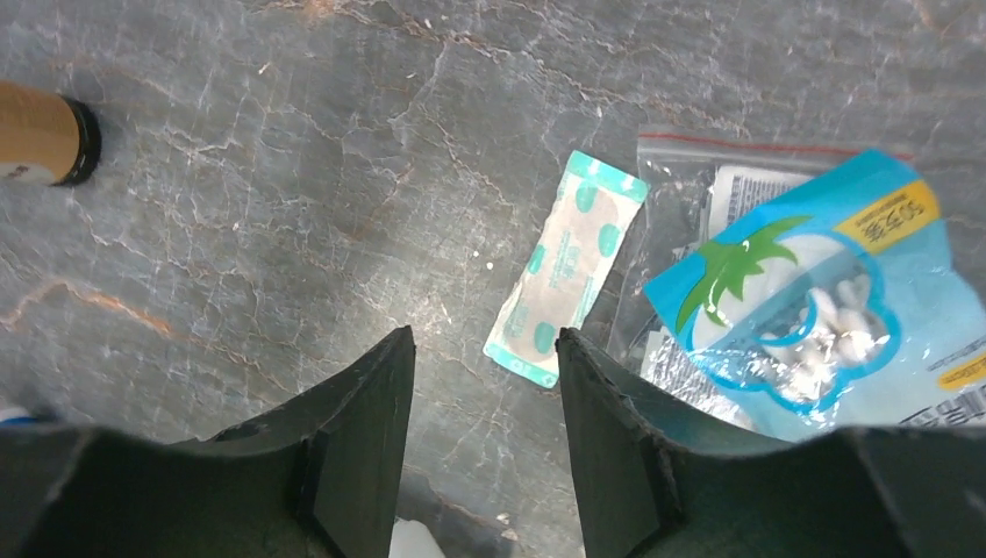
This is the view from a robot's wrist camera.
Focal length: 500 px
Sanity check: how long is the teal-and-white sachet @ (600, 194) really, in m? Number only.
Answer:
0.088
